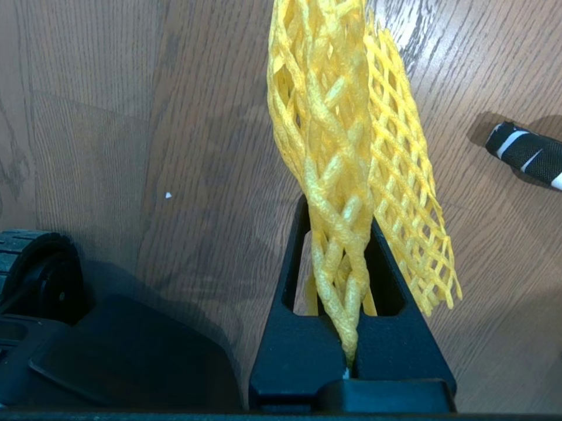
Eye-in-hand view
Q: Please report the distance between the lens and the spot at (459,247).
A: About 449 mm
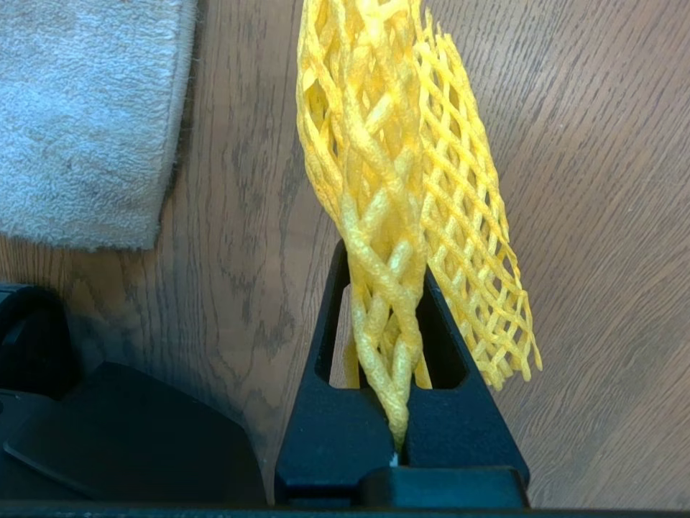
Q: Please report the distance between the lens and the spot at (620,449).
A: About 553 mm
